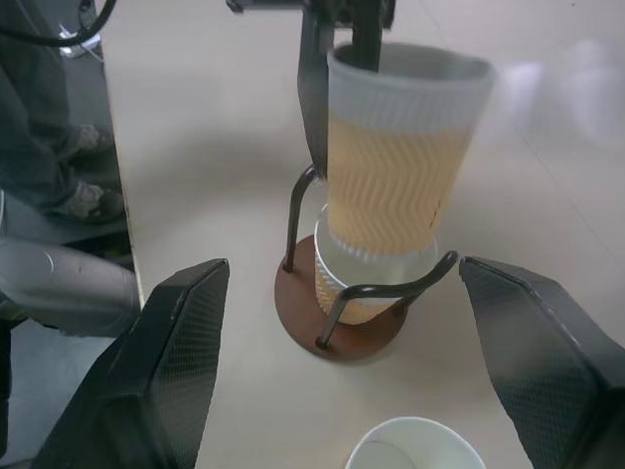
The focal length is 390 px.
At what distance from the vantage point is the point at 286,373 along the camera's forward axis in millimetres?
277

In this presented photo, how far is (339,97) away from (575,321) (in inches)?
4.27

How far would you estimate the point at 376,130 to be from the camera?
0.476ft

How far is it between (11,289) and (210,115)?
0.255 meters

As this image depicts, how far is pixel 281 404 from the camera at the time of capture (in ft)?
0.875

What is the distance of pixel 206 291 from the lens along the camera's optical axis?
3.29 inches

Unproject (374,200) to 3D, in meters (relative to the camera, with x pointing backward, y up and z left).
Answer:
(-0.167, 0.015, -0.026)

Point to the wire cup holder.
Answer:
(336, 320)

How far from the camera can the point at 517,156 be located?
1.304 ft

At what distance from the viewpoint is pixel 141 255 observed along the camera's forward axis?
12.28 inches

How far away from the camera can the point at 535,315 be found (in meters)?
0.072

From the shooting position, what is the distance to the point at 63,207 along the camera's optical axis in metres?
1.068

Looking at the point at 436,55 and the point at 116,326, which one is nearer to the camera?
the point at 436,55

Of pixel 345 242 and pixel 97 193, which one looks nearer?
pixel 345 242

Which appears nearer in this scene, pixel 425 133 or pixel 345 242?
pixel 425 133

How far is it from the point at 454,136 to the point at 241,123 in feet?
0.899

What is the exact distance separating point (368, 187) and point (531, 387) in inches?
4.09

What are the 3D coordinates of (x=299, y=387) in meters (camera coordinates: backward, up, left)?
(-0.273, -0.107, 0.009)
